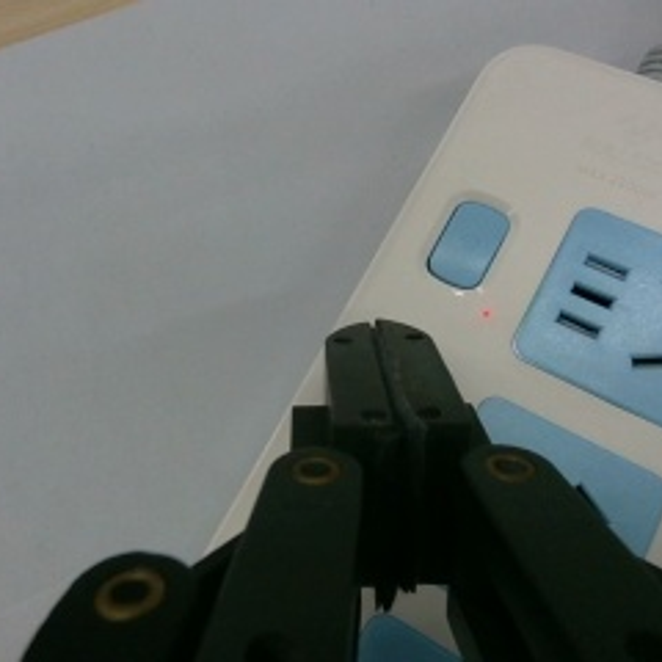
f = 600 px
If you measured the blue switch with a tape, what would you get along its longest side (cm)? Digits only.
1.8
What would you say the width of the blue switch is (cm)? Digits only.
1.2
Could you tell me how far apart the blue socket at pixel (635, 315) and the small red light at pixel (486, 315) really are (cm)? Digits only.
2.6
